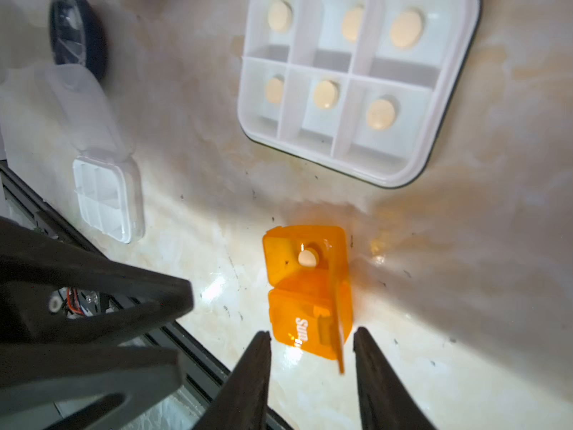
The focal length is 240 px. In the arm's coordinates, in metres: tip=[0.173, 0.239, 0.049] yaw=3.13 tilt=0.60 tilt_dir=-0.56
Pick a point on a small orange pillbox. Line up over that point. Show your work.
Small orange pillbox: at (303, 309)
Where the gripper would land: (336, 321)
Error right in the picture ≈ -0.016 m
Error up in the picture ≈ 0.003 m
Picture right, in the arm's axes = (cos(yaw), sin(yaw)) = (cos(3.13), sin(3.13)) = (-1.000, 0.012)
Picture up, in the arm's axes = (-sin(yaw), cos(yaw)) = (-0.012, -1.000)
Move = error right * picture right + error up * picture up = -0.016 * (-1.000, 0.012) + 0.003 * (-0.012, -1.000) = (0.016, -0.003) m
New position = tip + move = (0.173, 0.239) + (0.016, -0.003) = (0.189, 0.236) m
Distance to move = sqrt(0.016^2 + (-0.003)^2) = 0.016 m
Already lined up (within 0.02 m)? 0.016 < 0.02, so yes
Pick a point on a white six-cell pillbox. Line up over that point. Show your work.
White six-cell pillbox: at (352, 72)
Where the gripper would land: (336, 321)
Error right in the picture ≈ 0.006 m
Error up in the picture ≈ 0.099 m
Picture right, in the arm's axes = (cos(yaw), sin(yaw)) = (cos(3.13), sin(3.13)) = (-1.000, 0.012)
Picture up, in the arm's axes = (-sin(yaw), cos(yaw)) = (-0.012, -1.000)
Move = error right * picture right + error up * picture up = 0.006 * (-1.000, 0.012) + 0.099 * (-0.012, -1.000) = (-0.007, -0.099) m
New position = tip + move = (0.173, 0.239) + (-0.007, -0.099) = (0.166, 0.140) m
Distance to move = sqrt((-0.007)^2 + (-0.099)^2) = 0.099 m
Already lined up (within 0.02 m)? 0.099 >= 0.02, so no
